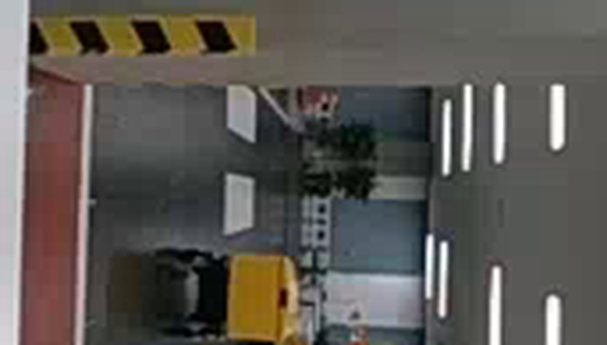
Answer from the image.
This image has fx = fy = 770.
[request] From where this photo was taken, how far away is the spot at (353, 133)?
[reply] 14.59m
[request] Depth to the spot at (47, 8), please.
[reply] 2.21m
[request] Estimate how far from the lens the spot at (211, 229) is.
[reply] 6.07m
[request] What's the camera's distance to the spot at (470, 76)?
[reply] 2.71m
